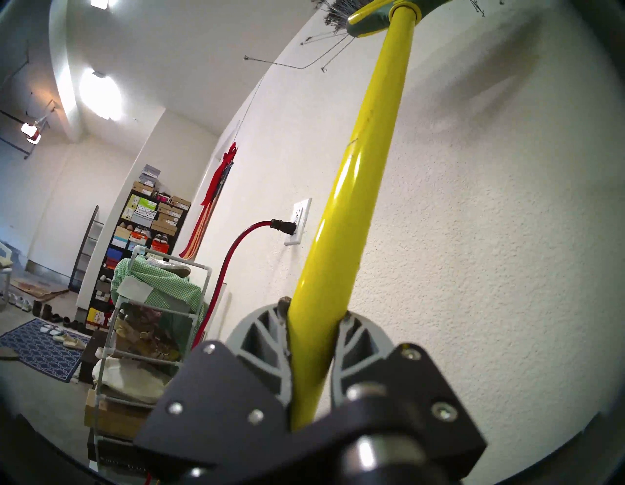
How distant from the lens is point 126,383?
0.683 metres

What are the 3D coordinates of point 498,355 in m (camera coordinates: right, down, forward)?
(0.172, 0.107, 0.185)

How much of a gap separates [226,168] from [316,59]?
1.032 meters

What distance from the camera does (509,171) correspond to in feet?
0.763

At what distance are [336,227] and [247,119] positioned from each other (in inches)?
87.09

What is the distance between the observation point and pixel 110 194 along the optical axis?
4.113 meters

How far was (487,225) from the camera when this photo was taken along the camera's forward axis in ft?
0.776

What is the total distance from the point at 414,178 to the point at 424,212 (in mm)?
64

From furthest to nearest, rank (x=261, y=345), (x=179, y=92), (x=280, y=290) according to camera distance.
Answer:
1. (x=179, y=92)
2. (x=280, y=290)
3. (x=261, y=345)

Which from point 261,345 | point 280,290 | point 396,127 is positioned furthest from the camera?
point 280,290

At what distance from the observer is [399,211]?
13.49 inches

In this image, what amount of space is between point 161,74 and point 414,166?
363.1 centimetres

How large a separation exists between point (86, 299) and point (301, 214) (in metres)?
3.324

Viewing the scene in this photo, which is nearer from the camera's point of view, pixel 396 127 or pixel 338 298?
pixel 338 298

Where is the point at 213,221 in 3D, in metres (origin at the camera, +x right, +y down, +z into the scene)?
(-0.592, -0.104, 1.445)

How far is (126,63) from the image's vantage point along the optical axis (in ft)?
8.041

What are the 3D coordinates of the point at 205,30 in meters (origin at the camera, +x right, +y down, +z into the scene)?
(-1.036, -2.066, 2.005)

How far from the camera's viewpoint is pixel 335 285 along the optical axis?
104 mm

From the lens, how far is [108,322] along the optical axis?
7.550 feet

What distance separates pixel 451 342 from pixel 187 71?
3528mm

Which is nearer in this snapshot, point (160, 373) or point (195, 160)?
point (160, 373)

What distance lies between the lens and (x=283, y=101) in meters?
1.187

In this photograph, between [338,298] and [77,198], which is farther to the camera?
[77,198]
